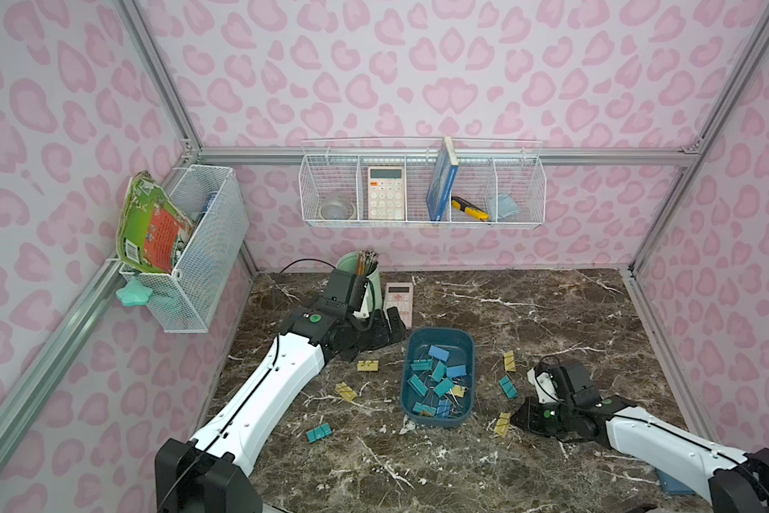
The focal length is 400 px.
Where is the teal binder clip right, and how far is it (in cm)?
(511, 390), 95.9 cm
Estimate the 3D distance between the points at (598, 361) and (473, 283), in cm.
40.4
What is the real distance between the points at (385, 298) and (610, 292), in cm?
65.6
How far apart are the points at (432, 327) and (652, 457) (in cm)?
63.7
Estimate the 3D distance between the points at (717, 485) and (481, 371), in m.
0.602
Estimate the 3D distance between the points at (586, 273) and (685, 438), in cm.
76.0
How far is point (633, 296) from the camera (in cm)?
118.3
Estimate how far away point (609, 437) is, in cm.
62.1
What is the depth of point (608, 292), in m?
1.172
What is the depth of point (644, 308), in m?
1.161
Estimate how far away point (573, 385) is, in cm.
70.3
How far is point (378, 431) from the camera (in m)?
0.909
